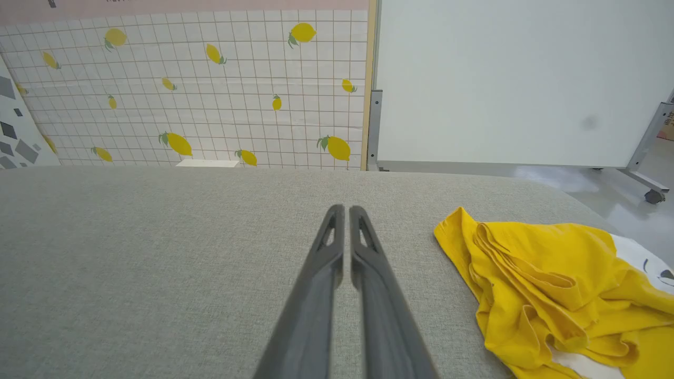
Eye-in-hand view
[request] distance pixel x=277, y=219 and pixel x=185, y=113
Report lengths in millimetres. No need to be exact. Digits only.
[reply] 799
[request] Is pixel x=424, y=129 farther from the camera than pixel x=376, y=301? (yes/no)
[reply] yes
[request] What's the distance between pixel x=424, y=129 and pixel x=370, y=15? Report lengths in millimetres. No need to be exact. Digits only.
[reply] 484
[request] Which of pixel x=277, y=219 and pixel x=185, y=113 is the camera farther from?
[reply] pixel x=185, y=113
